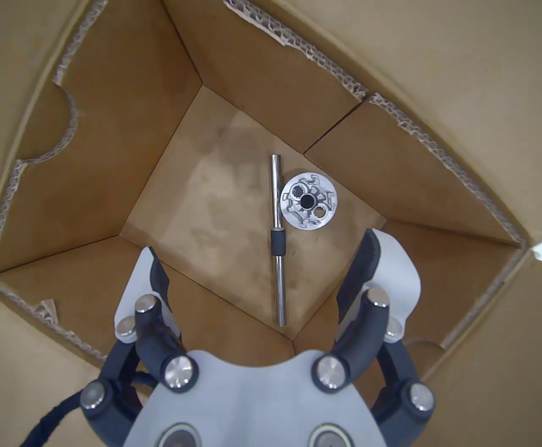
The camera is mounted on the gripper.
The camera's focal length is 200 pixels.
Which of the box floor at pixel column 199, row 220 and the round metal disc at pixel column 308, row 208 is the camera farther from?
Probably the box floor.
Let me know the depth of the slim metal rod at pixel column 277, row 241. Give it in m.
The depth is 0.26 meters.
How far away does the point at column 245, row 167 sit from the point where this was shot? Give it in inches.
10 inches from the camera.
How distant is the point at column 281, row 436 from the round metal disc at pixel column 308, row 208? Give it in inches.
7 inches
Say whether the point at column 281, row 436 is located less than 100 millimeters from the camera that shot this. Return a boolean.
true
